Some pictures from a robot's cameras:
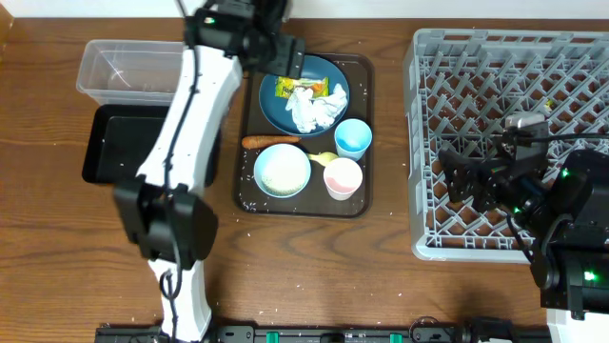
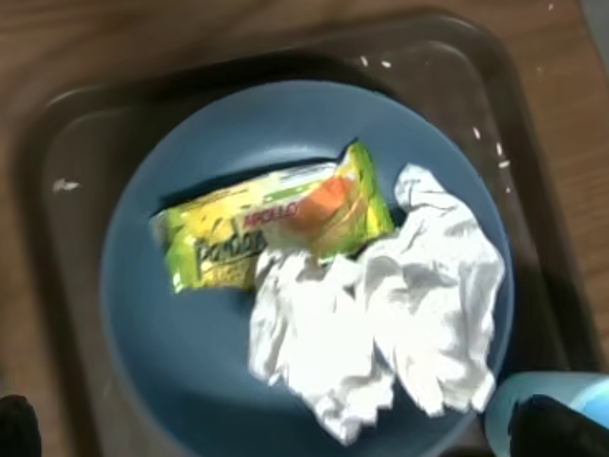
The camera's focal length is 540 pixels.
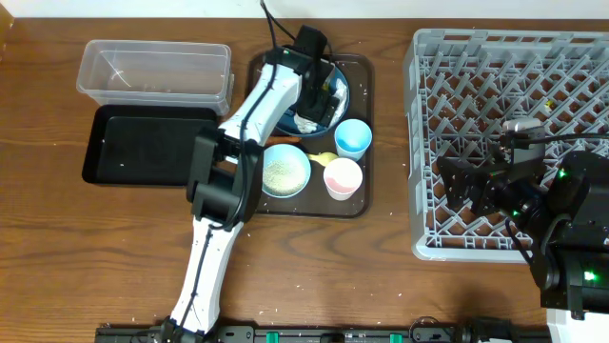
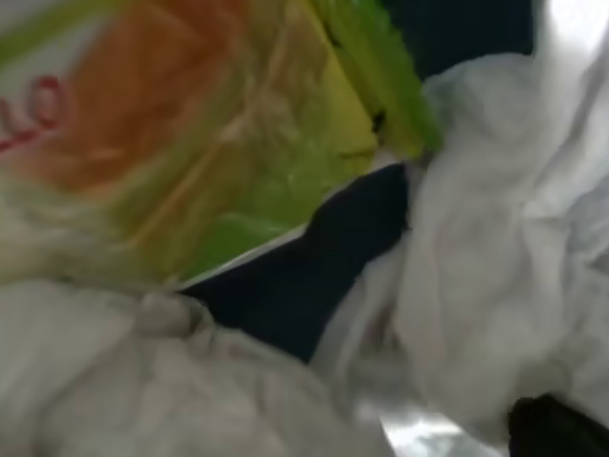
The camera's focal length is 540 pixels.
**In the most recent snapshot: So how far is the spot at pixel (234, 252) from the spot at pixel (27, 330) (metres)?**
0.035m

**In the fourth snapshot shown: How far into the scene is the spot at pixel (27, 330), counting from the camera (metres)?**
0.077m

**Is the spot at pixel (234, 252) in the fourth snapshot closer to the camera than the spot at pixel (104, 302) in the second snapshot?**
yes

